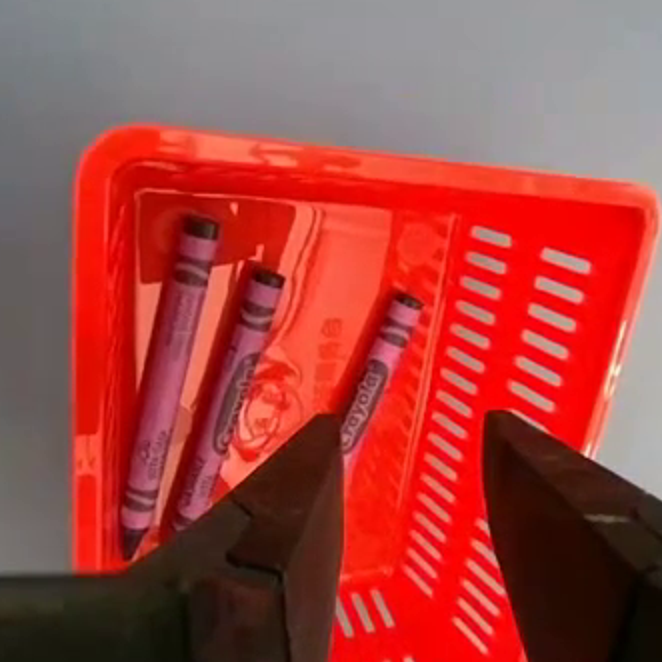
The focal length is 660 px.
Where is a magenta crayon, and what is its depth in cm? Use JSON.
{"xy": [181, 303], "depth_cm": 14.9}
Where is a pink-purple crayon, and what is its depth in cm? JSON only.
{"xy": [265, 285], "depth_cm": 15.6}
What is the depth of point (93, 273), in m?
0.092
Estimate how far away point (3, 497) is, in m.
0.158
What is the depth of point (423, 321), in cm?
18.8
